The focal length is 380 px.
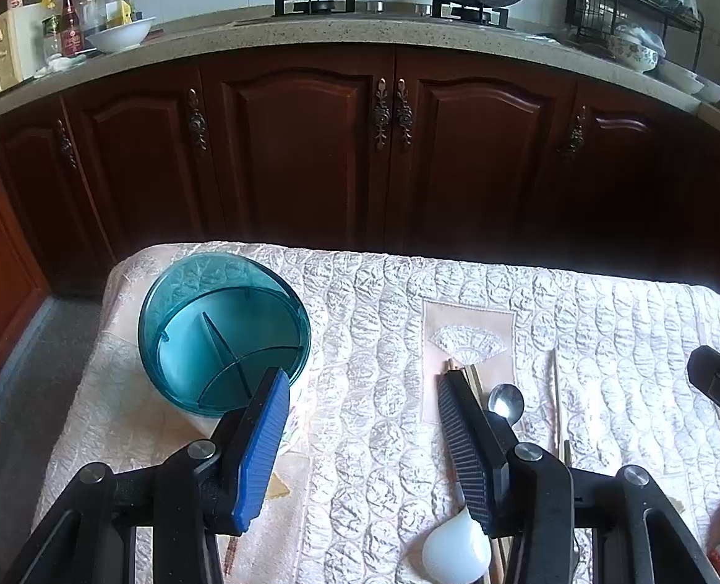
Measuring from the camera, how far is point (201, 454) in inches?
2.99

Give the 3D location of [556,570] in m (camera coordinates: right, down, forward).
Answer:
(0.032, 0.046, 0.044)

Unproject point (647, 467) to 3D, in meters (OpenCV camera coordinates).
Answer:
(0.288, 0.177, 0.271)

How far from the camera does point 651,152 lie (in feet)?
2.360

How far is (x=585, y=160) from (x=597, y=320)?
1.901ft

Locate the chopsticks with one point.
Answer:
[477, 383]

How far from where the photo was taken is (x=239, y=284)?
0.959 feet

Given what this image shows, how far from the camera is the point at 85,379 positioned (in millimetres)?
331

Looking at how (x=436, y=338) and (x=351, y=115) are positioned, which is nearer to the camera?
(x=436, y=338)

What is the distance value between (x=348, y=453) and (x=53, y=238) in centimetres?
120.1

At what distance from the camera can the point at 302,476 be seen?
292mm

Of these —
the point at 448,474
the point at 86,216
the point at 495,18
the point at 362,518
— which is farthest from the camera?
the point at 86,216

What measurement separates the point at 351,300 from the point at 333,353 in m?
0.059

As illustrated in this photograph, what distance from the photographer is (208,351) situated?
290mm

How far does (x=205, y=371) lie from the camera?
0.927ft

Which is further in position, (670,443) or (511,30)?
(511,30)

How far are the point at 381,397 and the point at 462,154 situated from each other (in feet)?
2.054

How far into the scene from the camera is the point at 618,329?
0.375 meters
